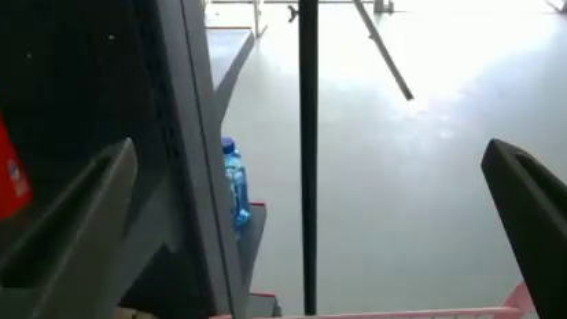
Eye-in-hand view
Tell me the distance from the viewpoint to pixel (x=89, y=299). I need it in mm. 90 mm
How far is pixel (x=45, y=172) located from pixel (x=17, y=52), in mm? 124 mm
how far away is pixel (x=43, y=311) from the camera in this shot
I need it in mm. 71 mm
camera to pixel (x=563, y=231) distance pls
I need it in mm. 87 mm
